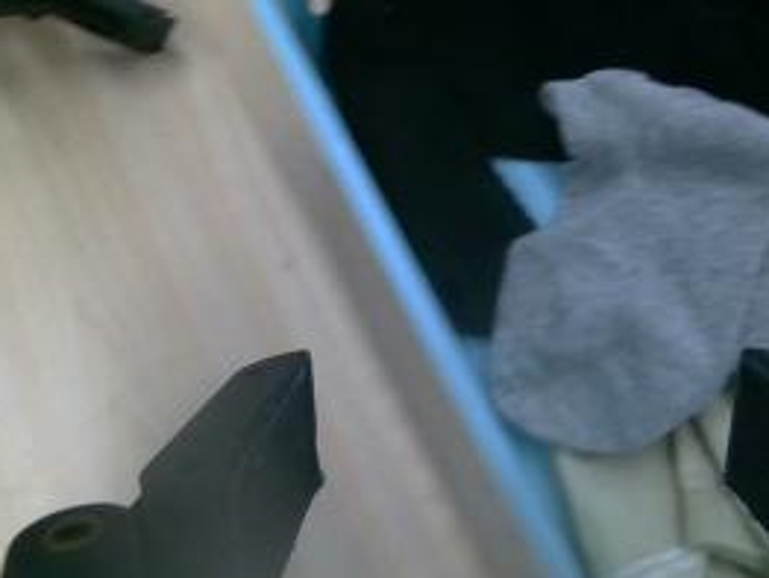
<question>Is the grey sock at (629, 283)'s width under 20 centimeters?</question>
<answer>yes</answer>
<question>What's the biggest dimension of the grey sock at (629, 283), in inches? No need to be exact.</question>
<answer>approx. 4 inches</answer>
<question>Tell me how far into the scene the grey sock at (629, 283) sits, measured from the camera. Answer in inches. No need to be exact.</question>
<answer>approx. 8 inches</answer>
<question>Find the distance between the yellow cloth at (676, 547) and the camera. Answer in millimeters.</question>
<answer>approx. 187 millimeters</answer>
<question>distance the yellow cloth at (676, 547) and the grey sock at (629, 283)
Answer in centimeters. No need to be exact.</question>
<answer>approx. 8 centimeters</answer>
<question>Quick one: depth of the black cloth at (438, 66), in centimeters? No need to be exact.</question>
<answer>approx. 24 centimeters</answer>
